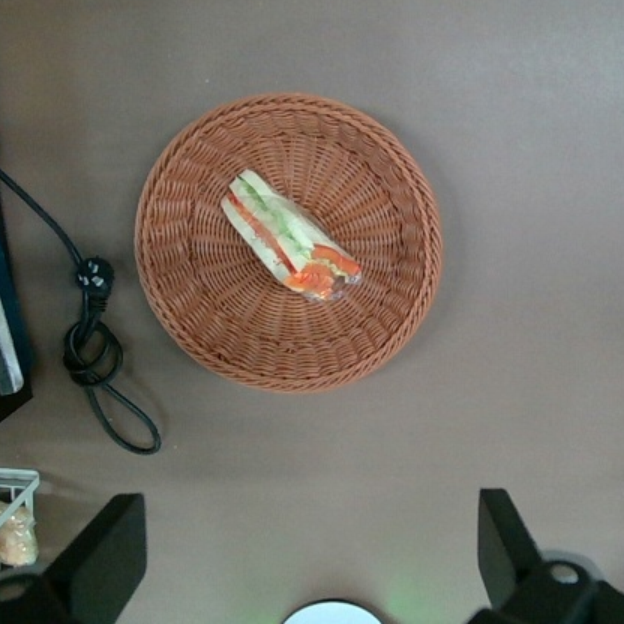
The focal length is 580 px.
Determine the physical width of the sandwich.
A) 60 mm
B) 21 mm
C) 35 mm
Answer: A)
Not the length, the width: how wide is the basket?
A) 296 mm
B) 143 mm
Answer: A)
